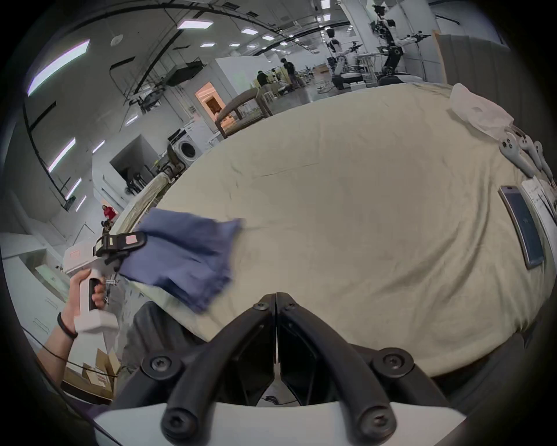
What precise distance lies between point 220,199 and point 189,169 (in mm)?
931

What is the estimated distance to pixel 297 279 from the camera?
206 mm

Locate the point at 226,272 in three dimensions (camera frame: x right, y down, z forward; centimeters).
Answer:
(-8.9, 8.3, 26.2)

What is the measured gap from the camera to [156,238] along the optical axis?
25.2cm

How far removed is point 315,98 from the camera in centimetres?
309.5

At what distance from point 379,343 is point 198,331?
0.851 ft

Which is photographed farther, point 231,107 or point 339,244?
point 231,107

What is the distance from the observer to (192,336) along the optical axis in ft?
0.906

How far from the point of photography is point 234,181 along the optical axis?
1.589 feet

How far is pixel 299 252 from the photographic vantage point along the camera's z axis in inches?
9.07

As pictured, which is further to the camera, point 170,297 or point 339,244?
point 170,297

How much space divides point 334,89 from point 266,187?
14.327ft

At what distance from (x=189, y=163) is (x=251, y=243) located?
342.3 centimetres

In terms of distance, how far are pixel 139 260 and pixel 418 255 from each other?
1.369 ft

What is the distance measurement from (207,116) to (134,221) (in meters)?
7.213

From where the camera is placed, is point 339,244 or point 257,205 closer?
point 339,244

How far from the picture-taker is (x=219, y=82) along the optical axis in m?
4.935

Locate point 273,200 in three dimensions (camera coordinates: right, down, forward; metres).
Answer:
(-0.012, -0.046, 0.333)

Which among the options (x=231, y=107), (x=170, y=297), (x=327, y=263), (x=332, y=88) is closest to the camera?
(x=327, y=263)

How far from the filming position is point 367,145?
310 mm

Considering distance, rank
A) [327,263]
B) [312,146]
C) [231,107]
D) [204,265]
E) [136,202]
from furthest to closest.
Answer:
[231,107] → [136,202] → [312,146] → [204,265] → [327,263]

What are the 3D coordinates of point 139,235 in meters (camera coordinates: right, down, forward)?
(-0.263, 0.023, 0.240)

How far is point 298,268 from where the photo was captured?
8.47 inches
